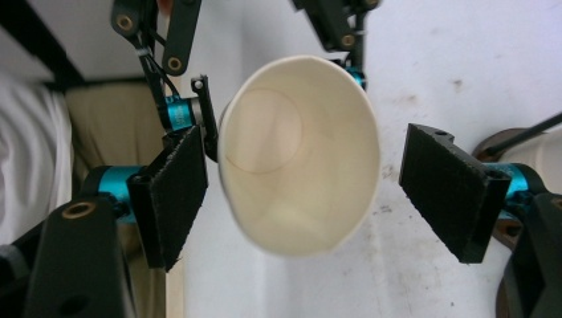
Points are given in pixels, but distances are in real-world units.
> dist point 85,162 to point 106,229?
About 306 mm, straight-line.
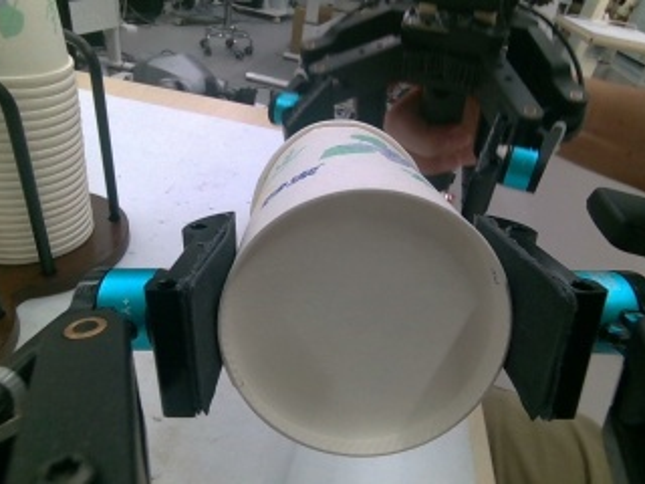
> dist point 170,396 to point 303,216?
About 40 mm, straight-line.
